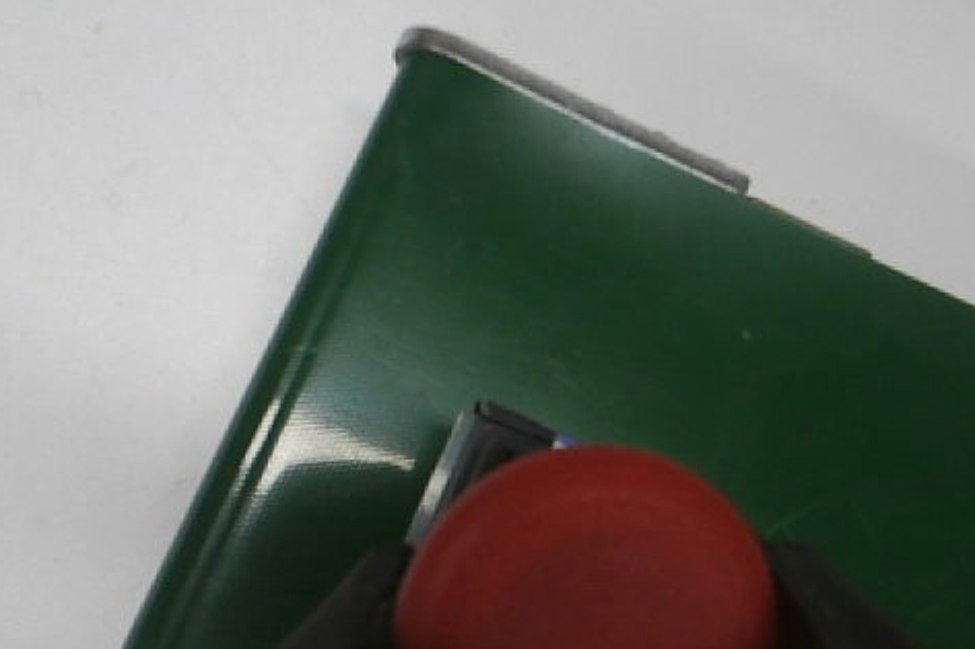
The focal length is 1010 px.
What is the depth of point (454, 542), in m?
0.102
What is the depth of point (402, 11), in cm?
28.6
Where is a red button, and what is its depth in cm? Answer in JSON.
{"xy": [584, 631], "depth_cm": 9.9}
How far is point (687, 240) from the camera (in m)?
0.220
